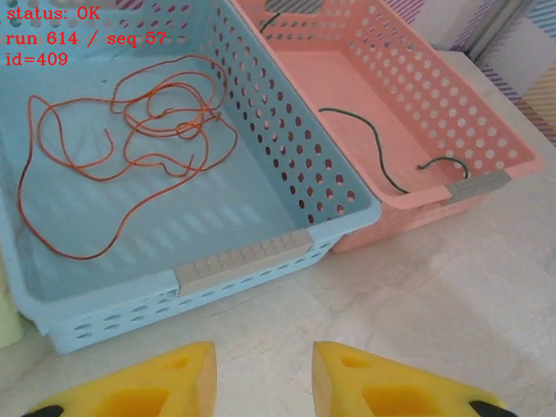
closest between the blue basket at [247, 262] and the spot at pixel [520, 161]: blue basket at [247, 262]
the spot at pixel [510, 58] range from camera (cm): 68.5
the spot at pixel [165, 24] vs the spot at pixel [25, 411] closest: spot at pixel [25, 411]
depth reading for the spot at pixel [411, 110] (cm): 46.2
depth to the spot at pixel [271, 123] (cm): 33.4
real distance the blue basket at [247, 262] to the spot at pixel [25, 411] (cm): 14.2
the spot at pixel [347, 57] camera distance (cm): 52.4
